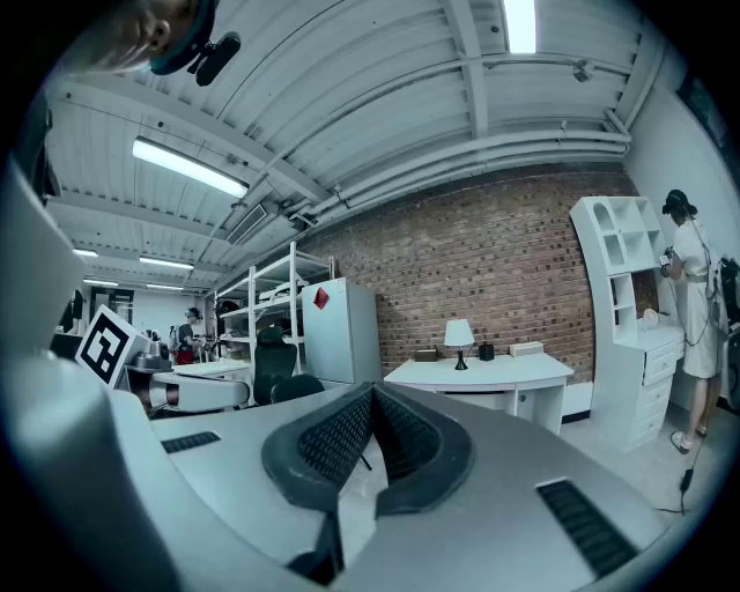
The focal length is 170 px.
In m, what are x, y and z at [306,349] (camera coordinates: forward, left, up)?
(1.506, 0.600, -0.488)

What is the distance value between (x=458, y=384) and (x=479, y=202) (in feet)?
5.457

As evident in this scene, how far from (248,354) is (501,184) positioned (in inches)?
159.98

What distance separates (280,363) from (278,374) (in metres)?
0.092

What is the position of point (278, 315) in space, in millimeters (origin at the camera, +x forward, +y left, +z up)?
(2358, 1378, -270)

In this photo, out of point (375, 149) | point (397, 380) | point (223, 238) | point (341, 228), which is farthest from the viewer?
point (223, 238)

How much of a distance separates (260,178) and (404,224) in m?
1.847

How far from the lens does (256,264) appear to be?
3.242 meters

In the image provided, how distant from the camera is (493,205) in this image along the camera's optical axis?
139.9 cm

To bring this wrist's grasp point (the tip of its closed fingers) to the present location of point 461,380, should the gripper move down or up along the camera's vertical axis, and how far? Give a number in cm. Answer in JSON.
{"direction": "down", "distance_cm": 47.0}

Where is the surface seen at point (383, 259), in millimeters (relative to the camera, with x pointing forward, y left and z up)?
(1919, -122, 415)

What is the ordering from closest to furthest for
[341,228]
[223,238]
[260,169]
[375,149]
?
[260,169] → [375,149] → [341,228] → [223,238]

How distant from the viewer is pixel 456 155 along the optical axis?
4.306 ft

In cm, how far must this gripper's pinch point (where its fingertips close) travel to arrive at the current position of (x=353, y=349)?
130.2

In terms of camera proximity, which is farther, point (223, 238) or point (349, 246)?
point (223, 238)

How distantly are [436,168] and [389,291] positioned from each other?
1.357 meters

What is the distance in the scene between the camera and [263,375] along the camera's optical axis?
4.429 feet

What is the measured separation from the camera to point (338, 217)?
229.1cm

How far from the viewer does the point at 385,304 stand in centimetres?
186.4

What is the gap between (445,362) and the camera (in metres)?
1.385

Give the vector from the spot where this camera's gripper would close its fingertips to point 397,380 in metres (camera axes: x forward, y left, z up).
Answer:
(1.017, -0.177, -0.528)

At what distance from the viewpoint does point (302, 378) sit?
1198 millimetres

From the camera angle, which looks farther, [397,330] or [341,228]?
[341,228]

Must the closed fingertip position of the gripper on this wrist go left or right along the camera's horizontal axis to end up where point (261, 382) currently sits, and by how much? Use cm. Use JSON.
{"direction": "left", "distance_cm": 99.1}

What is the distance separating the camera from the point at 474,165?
4.396 feet

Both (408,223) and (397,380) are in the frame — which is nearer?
(397,380)

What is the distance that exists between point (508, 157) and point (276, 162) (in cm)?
233.8
